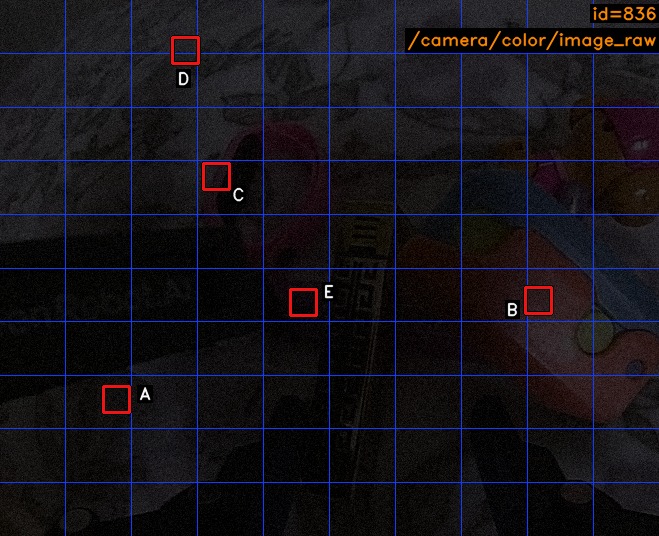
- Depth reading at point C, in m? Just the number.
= 0.179
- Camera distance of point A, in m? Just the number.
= 0.171
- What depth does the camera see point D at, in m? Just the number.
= 0.300
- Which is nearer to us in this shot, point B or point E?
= point B
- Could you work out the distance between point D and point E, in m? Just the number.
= 0.253
